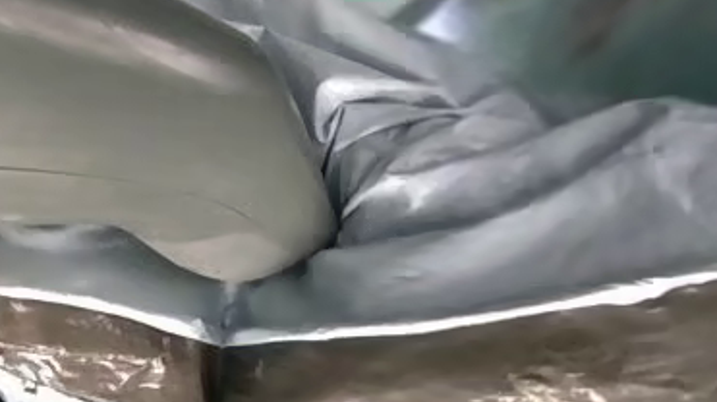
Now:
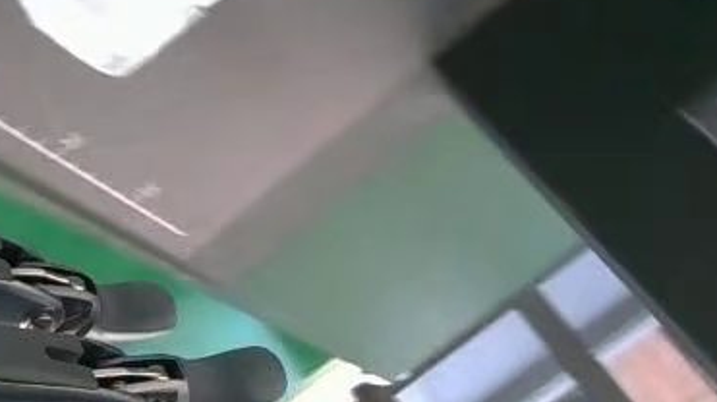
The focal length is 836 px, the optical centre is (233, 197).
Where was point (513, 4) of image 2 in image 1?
out of view
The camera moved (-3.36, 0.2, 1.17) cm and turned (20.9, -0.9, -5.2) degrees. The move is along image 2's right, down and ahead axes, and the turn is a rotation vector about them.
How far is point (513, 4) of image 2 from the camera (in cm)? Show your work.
Match in image 1: out of view, so can't triangulate
Depth ≈ 34.0 cm
